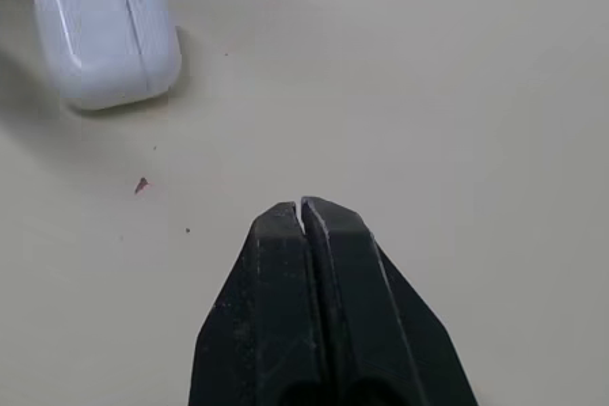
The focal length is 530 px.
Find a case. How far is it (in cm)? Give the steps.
Pixel: (107, 31)
Edges: (42, 46), (169, 14)
Size in the image = sqrt((169 - 42)^2 + (46 - 14)^2) = 131 px
True size ≈ 4.6 cm
Distance = focal length * true size / size in the image = 530 * 4.6 / 131 = 18.6 cm
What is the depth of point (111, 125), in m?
0.19
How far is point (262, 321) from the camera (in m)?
0.06
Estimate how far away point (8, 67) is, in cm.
20.5
